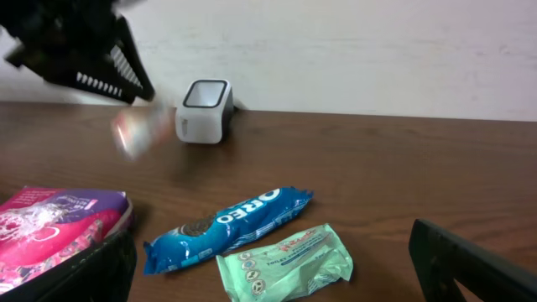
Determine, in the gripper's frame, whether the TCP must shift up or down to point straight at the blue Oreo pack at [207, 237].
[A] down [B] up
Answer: [A] down
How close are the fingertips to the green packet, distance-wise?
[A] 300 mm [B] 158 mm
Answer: [B] 158 mm
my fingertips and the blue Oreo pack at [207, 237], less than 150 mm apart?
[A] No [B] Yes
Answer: [A] No
